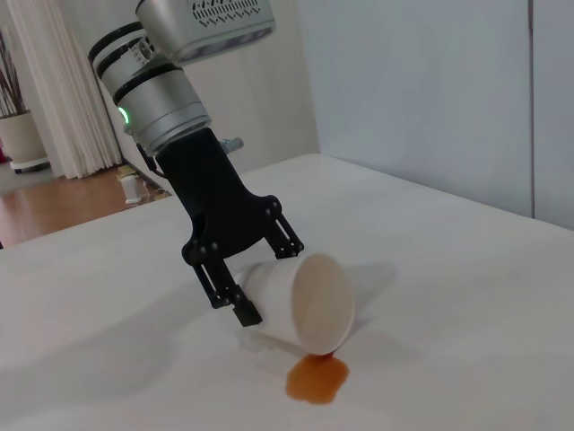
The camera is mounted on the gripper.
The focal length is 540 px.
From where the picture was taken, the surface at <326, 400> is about 350 mm away.
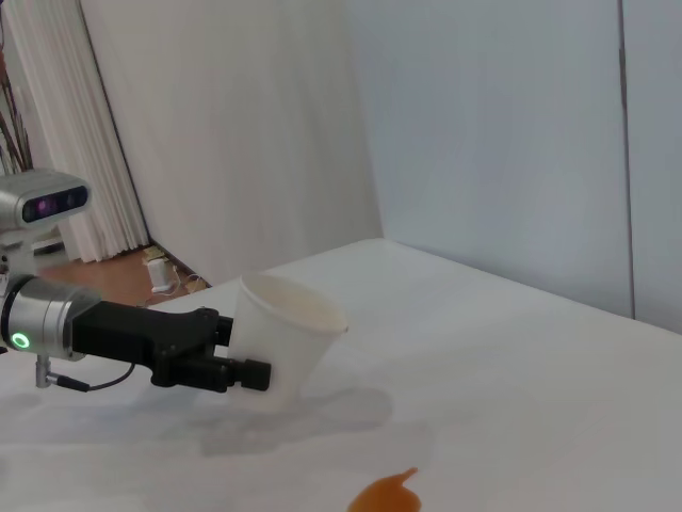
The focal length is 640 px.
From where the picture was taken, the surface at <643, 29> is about 468 mm away.
